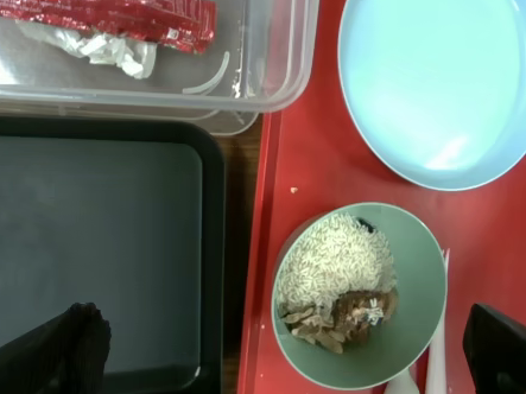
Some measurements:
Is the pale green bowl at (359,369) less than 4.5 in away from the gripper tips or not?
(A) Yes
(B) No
(B) No
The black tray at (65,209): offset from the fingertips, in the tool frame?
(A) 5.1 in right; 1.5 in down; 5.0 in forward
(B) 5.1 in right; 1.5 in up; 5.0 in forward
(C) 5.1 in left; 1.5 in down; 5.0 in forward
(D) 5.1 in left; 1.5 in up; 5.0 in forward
(C) 5.1 in left; 1.5 in down; 5.0 in forward
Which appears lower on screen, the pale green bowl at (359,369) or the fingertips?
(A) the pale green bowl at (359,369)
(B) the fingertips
(A) the pale green bowl at (359,369)
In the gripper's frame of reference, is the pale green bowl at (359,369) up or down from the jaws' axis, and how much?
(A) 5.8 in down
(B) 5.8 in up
(A) 5.8 in down
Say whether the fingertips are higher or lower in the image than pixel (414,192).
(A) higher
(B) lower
(B) lower
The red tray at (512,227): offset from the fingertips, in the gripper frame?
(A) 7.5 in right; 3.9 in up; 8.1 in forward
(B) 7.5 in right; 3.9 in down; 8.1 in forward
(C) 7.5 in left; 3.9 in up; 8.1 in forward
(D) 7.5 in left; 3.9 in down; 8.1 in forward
(B) 7.5 in right; 3.9 in down; 8.1 in forward
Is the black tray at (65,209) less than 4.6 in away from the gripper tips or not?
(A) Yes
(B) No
(B) No
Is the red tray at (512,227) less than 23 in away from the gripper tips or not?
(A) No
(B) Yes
(B) Yes
